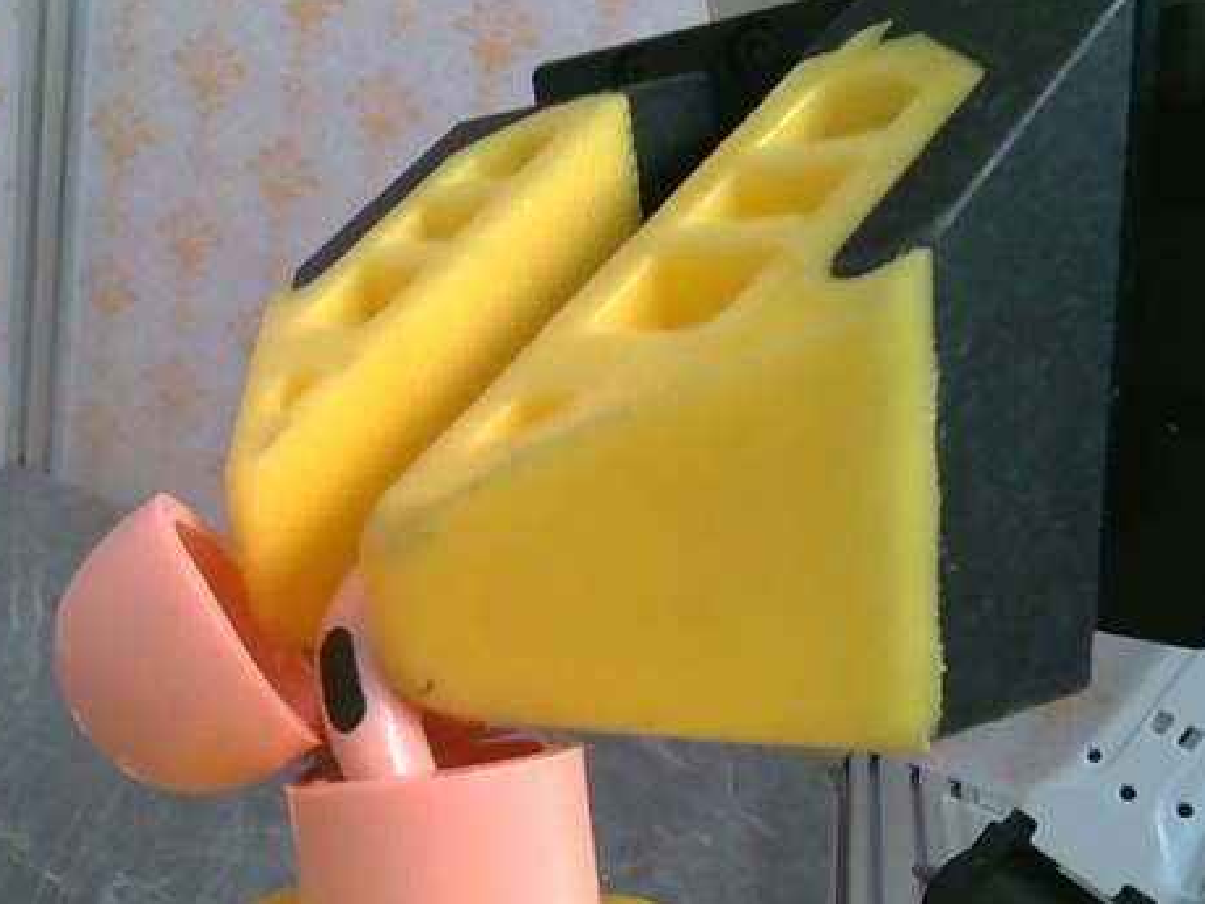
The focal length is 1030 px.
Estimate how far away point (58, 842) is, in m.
0.499
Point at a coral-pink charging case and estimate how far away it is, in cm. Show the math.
Pixel: (174, 677)
Endpoints: (82, 729), (252, 611)
Span in the image = √((252 - 82)² + (729 - 611)²) = 207 px
Physical span ≈ 1.6 cm
Depth = focal length · physical span / span in the image = 1030 · 1.6 / 207 = 8.0 cm
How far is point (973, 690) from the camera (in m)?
0.072
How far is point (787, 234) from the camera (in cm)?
6.8
